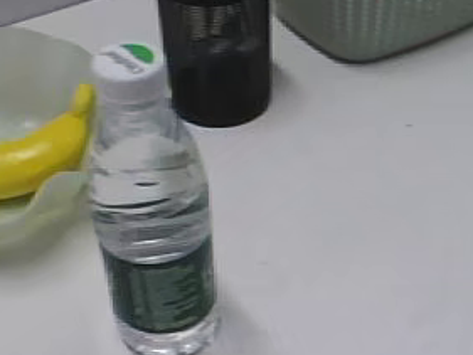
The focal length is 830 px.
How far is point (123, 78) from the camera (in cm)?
34.0
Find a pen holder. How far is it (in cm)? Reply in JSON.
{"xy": [216, 31], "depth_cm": 55.4}
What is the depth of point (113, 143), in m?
0.356
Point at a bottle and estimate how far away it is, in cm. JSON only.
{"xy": [148, 179], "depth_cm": 37.1}
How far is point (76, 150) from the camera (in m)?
0.538
